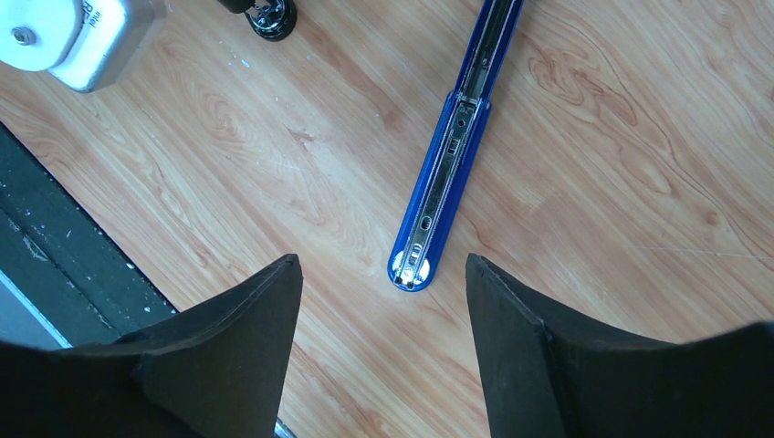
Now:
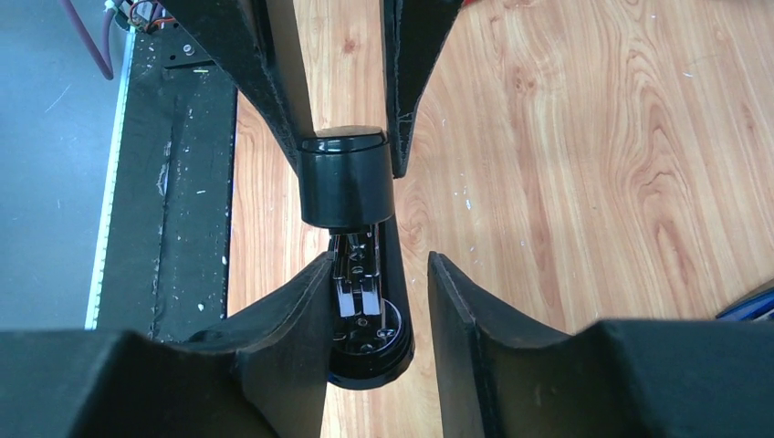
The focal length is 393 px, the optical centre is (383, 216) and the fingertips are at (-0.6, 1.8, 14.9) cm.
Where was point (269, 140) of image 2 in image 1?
[71, 149]
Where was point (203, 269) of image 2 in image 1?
[125, 284]
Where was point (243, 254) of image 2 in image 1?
[136, 249]
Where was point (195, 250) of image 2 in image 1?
[107, 276]
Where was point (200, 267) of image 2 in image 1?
[121, 285]
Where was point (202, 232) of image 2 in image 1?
[98, 260]
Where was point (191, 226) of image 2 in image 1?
[88, 263]
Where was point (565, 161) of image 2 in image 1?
out of view
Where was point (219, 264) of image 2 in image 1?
[129, 271]
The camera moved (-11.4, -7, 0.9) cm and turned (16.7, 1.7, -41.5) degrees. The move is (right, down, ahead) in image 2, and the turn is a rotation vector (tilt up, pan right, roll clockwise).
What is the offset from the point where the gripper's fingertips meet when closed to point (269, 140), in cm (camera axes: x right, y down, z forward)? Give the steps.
Same point in image 1: (71, 149)
Lens distortion: small
Corrected for the turn = (71, 149) rotated by (-16.7, -1.7, 41.5) degrees = (157, 72)
Shift in x = 157 - 269 = -112 px
Pixels from centre = 157 - 383 = -226 px
Depth = (focal length * move right - pixels from centre * move ahead) / shift = (393 * (-11.4) - (-226) * 0.9) / (-112) = (-4480.2 - (-203.4)) / (-112) = -4276.8 / (-112) = 38.2 cm
Right of the camera = (x - centre x) * depth / focal length = (269 - 383) * 38.2 / 393 = -11.1 cm
Down from the camera = (y - centre y) * depth / focal length = (140 - 216) * 38.2 / 393 = -7.4 cm
Offset = (right, down, depth) - fingertips = (-11.1, -7.4, 38.2) - (-0.6, 1.8, 14.9) = (-10.5, -9.2, 23.3) cm
Would the fingertips close on that exact spot? no
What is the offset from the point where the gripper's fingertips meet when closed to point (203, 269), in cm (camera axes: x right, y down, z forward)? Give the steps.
Same point in image 1: (125, 284)
Lens distortion: small
Corrected for the turn = (125, 284) rotated by (-16.7, -1.7, 41.5) degrees = (83, 193)
Shift in x = 83 - 203 = -120 px
Pixels from centre = 83 - 383 = -300 px
Depth = (focal length * move right - pixels from centre * move ahead) / shift = (393 * (-11.4) - (-300) * 0.9) / (-120) = (-4480.2 - (-270)) / (-120) = -4210.2 / (-120) = 35.1 cm
Right of the camera = (x - centre x) * depth / focal length = (203 - 383) * 35.1 / 393 = -16.1 cm
Down from the camera = (y - centre y) * depth / focal length = (269 - 216) * 35.1 / 393 = 4.7 cm
Offset = (right, down, depth) - fingertips = (-16.1, 4.7, 35.1) - (-0.6, 1.8, 14.9) = (-15.5, 2.9, 20.2) cm
Would the fingertips close on that exact spot? no
